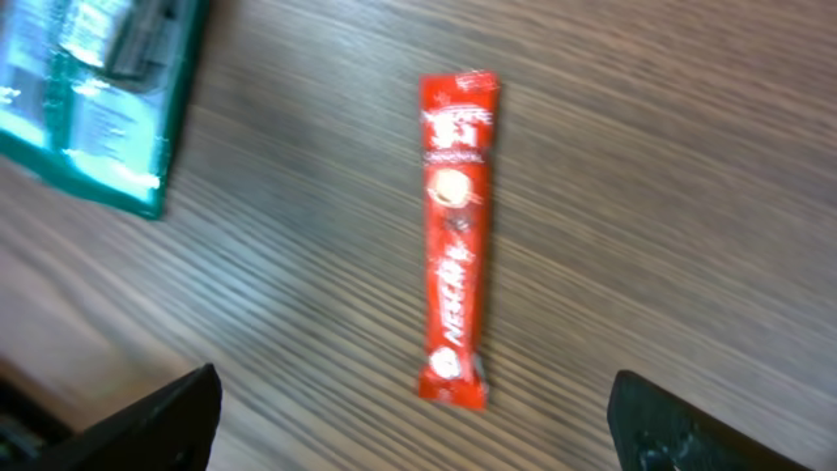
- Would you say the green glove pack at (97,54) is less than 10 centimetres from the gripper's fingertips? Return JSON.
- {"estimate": false}
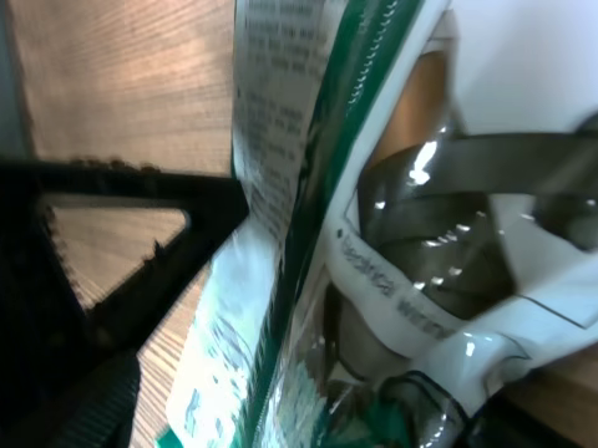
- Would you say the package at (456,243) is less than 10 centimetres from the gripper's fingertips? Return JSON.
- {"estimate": true}
